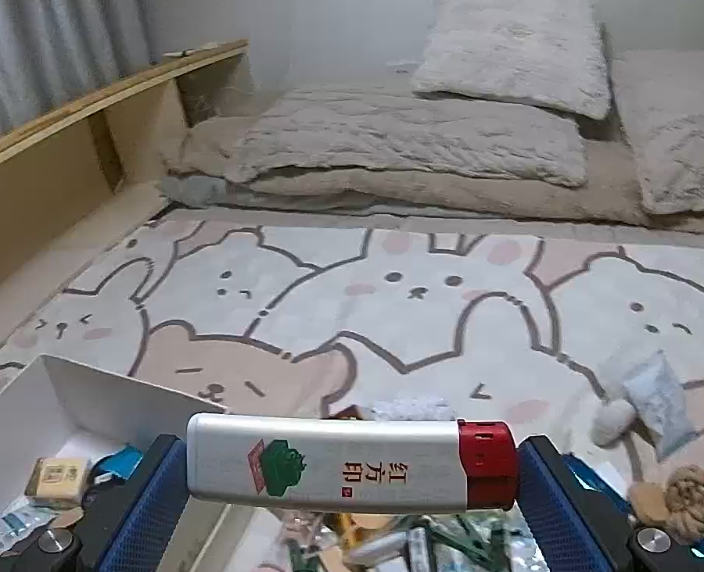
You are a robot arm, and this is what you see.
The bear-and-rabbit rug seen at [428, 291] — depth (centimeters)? 65.1 cm
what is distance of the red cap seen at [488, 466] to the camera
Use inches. 3.9 in
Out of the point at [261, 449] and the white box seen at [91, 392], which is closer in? the point at [261, 449]
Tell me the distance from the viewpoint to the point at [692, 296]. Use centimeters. 54.0 cm
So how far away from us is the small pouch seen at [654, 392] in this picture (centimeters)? 38.7 cm
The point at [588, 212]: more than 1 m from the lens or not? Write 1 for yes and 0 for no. 0
